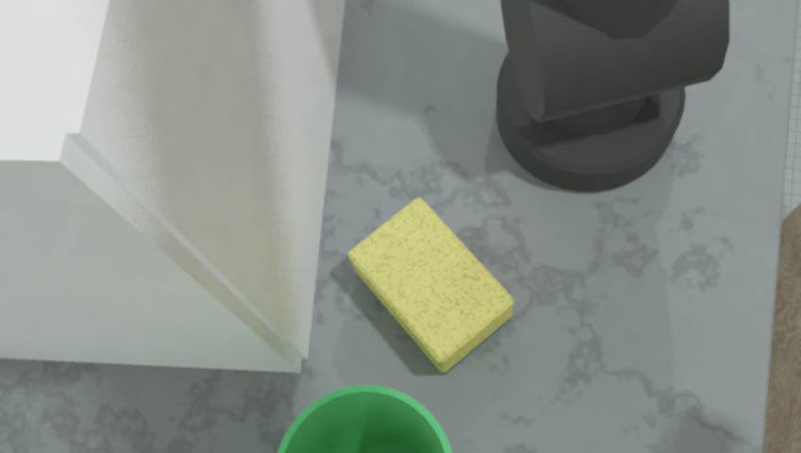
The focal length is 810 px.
What's the z-distance of the sponge @ x=432, y=285 from the camera, in m? Answer in a sentence.
The sponge @ x=432, y=285 sits 0.462 metres from the camera.
Quick check: how far is the spot at pixel x=573, y=353 from the sponge @ x=432, y=285, in m? Answer in a sentence.
The straight-line distance between the spot at pixel x=573, y=353 and the sponge @ x=432, y=285 is 0.096 metres.
The spot at pixel x=116, y=344 and the spot at pixel x=383, y=148: which of them is farther from the lens? Answer in a sentence.
Of the spot at pixel x=116, y=344 and the spot at pixel x=383, y=148, the more distant from the viewpoint is the spot at pixel x=383, y=148.
what is distance of the spot at pixel x=573, y=353 to the camera
Report lengths in m. Answer in a sentence.
The estimated depth of the spot at pixel x=573, y=353 from the camera is 0.481 metres.
